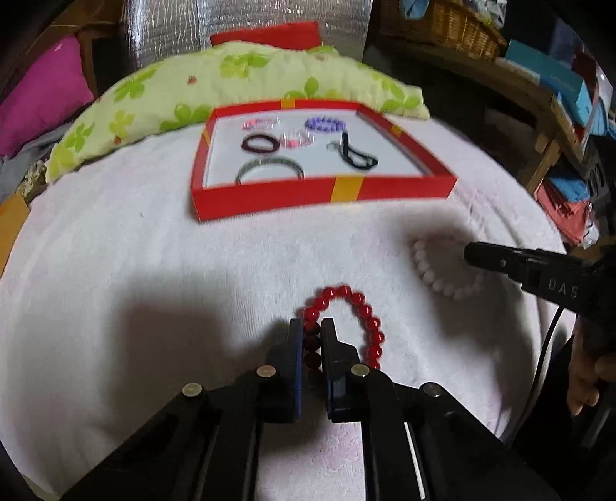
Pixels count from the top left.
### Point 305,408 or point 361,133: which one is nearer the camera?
Pretty sure it's point 305,408.

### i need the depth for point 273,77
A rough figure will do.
It's roughly 13 inches from the lens.

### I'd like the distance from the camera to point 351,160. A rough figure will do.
About 10 inches.

